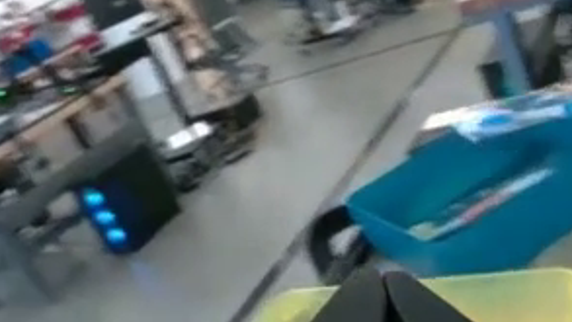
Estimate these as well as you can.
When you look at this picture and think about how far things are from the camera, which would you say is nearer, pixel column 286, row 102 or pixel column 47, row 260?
pixel column 47, row 260

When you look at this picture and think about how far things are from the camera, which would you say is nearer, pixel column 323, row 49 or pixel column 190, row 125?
pixel column 190, row 125

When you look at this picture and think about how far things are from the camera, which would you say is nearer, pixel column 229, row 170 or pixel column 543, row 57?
pixel column 543, row 57

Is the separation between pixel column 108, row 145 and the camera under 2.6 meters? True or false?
false

